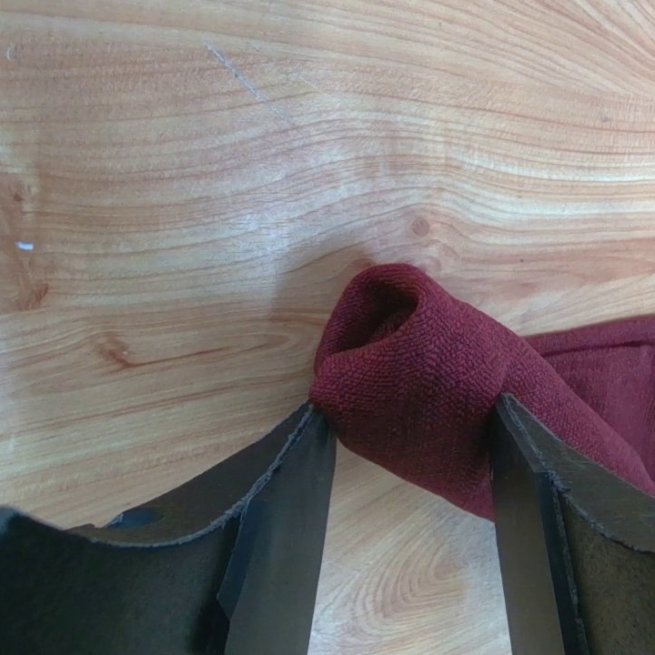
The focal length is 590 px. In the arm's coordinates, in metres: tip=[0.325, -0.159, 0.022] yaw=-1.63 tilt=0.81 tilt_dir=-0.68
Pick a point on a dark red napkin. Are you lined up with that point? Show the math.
Dark red napkin: at (417, 365)
Spot straight below the gripper: (411, 408)
Offset right in the image ≈ -0.004 m
Offset up in the image ≈ 0.015 m
Image right, in the arm's axes = (cos(yaw), sin(yaw)) = (cos(-1.63), sin(-1.63)) = (-0.059, -0.998)
Image up, in the arm's axes = (-sin(yaw), cos(yaw)) = (0.998, -0.059)
Move = offset right × image right + offset up × image up = -0.004 × (-0.059, -0.998) + 0.015 × (0.998, -0.059) = (0.015, 0.003) m
New position = tip + move = (0.325, -0.159) + (0.015, 0.003) = (0.340, -0.156) m
Length of the move = √(0.015² + 0.003²) = 0.015 m
Lined up (within 0.02 m)? 0.015 < 0.02, so yes
